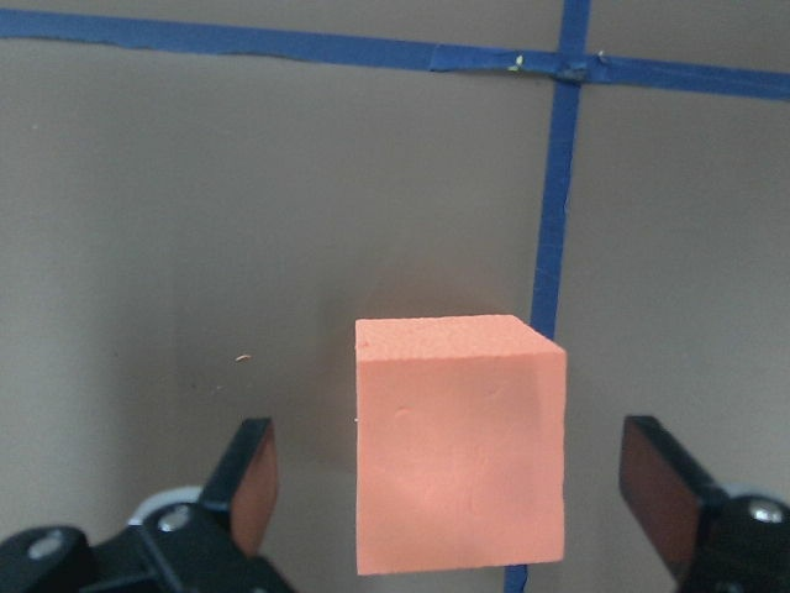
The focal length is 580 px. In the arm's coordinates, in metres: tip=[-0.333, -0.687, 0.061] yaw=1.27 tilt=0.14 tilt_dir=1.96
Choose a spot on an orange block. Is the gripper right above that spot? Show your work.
Orange block: at (459, 446)
Spot straight below the gripper: (446, 434)
Offset right in the image ≈ 0.003 m
Offset up in the image ≈ -0.003 m
Image right, in the arm's axes = (cos(yaw), sin(yaw)) = (cos(1.27), sin(1.27)) = (0.296, 0.955)
Image up, in the arm's axes = (-sin(yaw), cos(yaw)) = (-0.955, 0.296)
Move = offset right × image right + offset up × image up = 0.003 × (0.296, 0.955) + (-0.003) × (-0.955, 0.296) = (0.004, 0.002) m
Goal = tip + move = (-0.333, -0.687) + (0.004, 0.002) = (-0.329, -0.685) m
Length of the move = √(0.004² + 0.002²) = 0.004 m
Lined up (within 0.02 m)? 0.004 < 0.02, so yes
